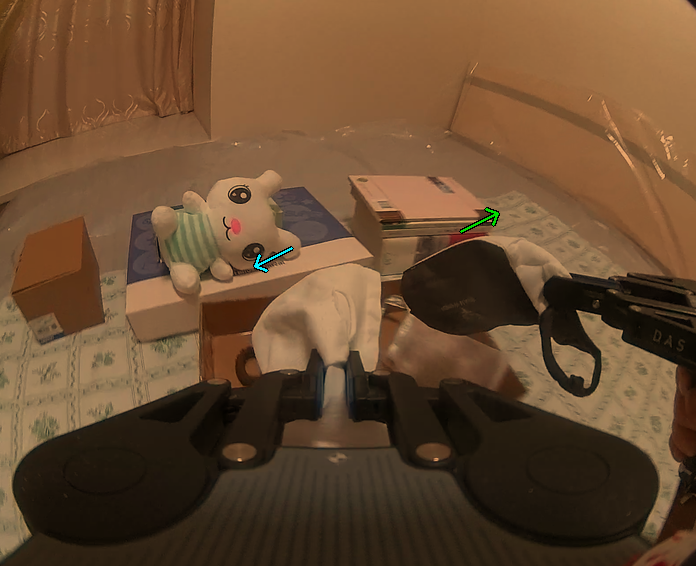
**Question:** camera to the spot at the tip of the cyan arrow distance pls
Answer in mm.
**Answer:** 428 mm.

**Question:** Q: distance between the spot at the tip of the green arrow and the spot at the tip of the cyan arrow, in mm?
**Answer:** 688 mm.

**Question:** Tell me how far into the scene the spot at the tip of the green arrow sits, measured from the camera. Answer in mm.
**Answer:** 831 mm.

